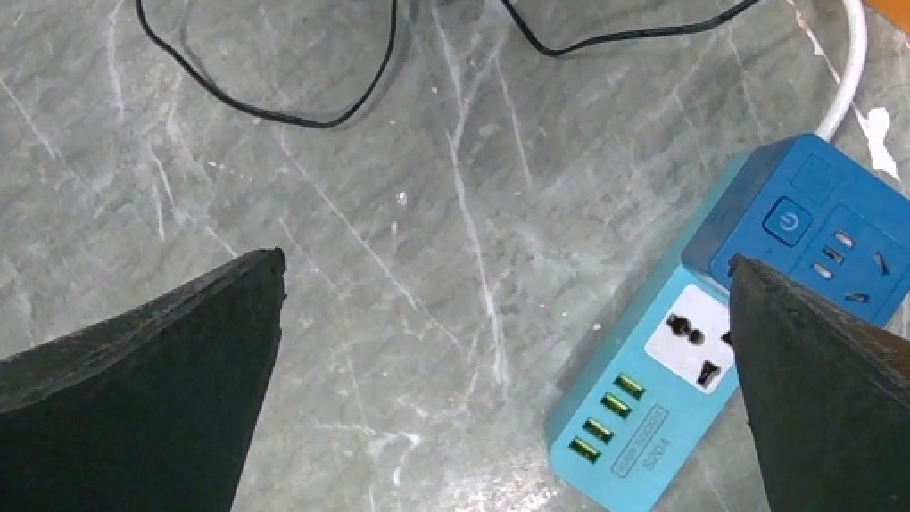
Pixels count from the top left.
<question>Judging by the photo, are the gripper fingertips left of the blue power strip @ column 802, row 211 or right of it?</question>
<answer>Left.</answer>
<question>gripper goes 3.2 cm forward, fingertips past the blue power strip @ column 802, row 211? True or false?</question>
<answer>False.</answer>
